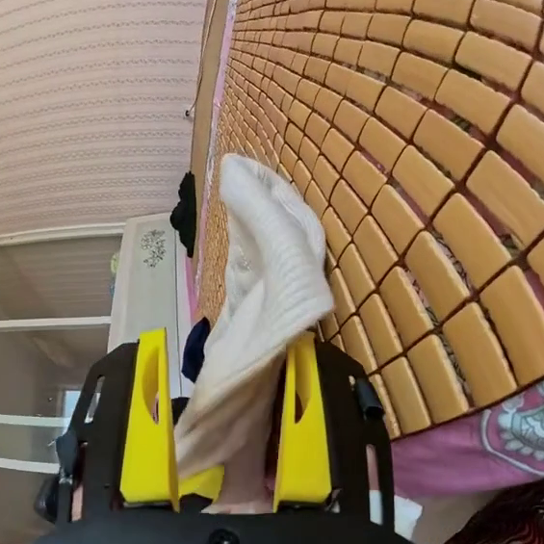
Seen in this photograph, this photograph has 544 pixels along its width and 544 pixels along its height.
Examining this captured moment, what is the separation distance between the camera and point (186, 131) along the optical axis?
1907 millimetres

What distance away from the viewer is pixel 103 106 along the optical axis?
1566 mm

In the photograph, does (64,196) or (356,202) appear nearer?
(356,202)

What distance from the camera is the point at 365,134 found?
0.598ft

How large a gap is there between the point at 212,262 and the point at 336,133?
28.70 inches

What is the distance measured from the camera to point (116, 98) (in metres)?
1.569

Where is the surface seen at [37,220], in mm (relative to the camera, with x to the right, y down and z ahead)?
(-2159, -624, 1955)

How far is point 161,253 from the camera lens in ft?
6.579

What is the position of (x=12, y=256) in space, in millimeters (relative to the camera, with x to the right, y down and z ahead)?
(-2502, -309, 1895)

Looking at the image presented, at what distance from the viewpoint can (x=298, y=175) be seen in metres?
0.284

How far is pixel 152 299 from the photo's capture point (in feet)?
5.715

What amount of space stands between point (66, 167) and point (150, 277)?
121.8cm

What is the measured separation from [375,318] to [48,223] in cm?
290.1

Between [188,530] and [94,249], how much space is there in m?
2.689

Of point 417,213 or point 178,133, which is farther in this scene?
point 178,133

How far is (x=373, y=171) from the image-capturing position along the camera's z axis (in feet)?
0.583

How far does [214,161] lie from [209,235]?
0.886 ft

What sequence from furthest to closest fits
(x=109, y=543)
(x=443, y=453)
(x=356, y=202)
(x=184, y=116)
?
(x=184, y=116) → (x=356, y=202) → (x=443, y=453) → (x=109, y=543)

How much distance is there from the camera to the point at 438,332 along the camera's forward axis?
125mm

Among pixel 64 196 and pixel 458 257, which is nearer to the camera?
pixel 458 257

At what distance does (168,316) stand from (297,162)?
161.0 centimetres

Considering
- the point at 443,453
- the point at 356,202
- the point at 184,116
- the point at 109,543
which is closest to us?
the point at 109,543

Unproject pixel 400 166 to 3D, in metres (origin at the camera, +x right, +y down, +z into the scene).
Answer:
(0.078, -0.066, 0.154)
